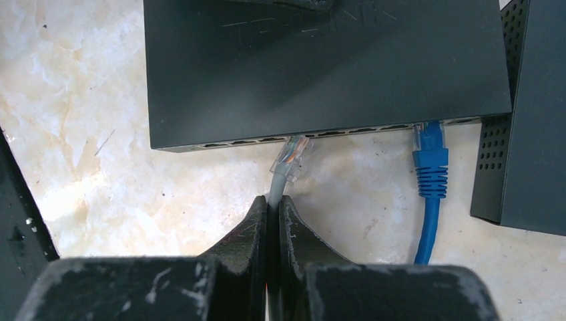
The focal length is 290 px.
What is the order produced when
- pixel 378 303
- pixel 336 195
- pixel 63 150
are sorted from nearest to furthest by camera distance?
pixel 378 303 → pixel 336 195 → pixel 63 150

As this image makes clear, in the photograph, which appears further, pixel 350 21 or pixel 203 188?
pixel 203 188

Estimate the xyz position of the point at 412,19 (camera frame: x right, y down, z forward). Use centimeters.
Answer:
(5.5, -6.1, 12.1)

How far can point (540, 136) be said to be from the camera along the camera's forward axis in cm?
11.2

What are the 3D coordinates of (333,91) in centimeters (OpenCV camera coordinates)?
(2.2, -3.1, 12.5)

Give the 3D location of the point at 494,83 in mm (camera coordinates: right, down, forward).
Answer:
(86, -32, 115)

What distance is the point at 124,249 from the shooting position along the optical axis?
0.544ft

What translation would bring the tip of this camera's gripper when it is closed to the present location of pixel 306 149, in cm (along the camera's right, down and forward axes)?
(1.6, -2.7, 0.2)

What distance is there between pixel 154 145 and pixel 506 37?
165 mm

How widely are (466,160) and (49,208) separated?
0.24 m

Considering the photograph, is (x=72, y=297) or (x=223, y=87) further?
(x=223, y=87)

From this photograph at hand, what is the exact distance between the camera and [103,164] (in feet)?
0.56

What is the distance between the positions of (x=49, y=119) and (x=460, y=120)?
22.9 cm

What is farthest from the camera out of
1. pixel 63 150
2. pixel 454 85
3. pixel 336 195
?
pixel 63 150

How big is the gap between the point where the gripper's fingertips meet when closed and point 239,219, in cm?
2.3

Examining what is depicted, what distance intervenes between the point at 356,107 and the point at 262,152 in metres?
0.06

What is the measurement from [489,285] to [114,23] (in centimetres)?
24.9

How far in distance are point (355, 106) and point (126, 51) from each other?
0.459 feet

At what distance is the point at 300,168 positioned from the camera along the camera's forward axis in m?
0.15

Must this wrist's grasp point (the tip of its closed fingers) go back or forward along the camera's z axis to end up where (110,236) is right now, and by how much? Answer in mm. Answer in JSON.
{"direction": "forward", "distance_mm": 19}

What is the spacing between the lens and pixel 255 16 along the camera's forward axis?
0.433 ft

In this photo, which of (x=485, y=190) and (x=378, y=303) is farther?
(x=485, y=190)

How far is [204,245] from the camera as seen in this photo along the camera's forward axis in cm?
15.8

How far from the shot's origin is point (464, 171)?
0.14 m

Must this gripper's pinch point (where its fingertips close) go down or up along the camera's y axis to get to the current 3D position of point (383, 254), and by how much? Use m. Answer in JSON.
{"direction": "down", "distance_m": 0.025}

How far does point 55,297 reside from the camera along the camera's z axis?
0.102 feet

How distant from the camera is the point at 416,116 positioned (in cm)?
12.0
